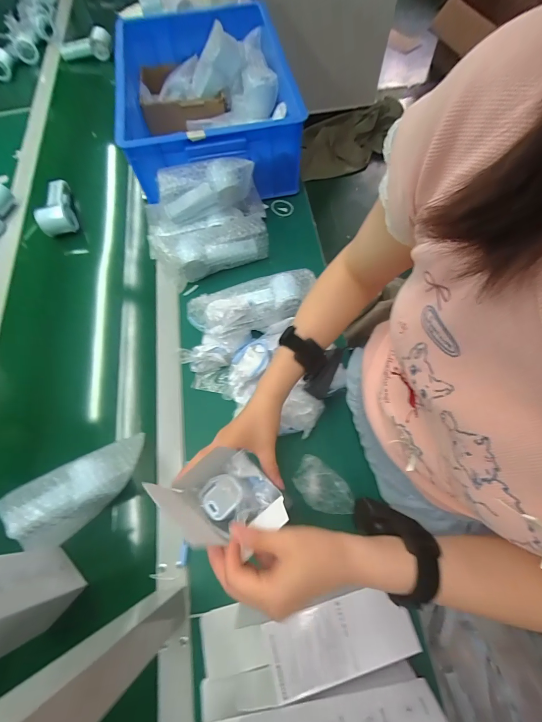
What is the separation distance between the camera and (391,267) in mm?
335

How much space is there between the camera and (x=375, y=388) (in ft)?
1.18

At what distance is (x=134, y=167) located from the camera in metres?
0.58

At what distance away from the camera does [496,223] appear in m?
0.14

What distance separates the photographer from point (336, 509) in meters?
0.47

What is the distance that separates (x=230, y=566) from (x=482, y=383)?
0.23 metres

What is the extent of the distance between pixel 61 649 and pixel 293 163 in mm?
871

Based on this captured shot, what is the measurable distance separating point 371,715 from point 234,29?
131.6 centimetres

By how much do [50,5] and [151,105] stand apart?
0.79m

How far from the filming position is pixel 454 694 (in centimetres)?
81.7

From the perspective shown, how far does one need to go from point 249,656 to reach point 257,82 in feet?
3.27

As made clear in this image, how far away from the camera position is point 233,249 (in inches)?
23.62

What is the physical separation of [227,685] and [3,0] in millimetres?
1927

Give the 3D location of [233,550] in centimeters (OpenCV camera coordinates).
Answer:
(-3.2, 16.0, 27.2)

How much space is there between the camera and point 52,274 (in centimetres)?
81.0

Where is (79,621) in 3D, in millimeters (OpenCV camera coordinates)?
(-265, 361, 443)

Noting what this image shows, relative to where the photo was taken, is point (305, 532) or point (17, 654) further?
point (17, 654)

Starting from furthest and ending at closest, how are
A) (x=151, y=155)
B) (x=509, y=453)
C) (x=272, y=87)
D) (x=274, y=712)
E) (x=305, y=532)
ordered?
(x=272, y=87)
(x=151, y=155)
(x=274, y=712)
(x=305, y=532)
(x=509, y=453)

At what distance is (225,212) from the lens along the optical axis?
2.032 ft

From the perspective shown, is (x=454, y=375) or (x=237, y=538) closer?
(x=454, y=375)

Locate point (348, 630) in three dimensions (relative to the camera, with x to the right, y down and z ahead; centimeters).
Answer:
(8.6, 30.1, 35.8)

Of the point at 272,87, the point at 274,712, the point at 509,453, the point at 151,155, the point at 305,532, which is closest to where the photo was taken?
the point at 509,453

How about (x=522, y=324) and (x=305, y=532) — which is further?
(x=305, y=532)
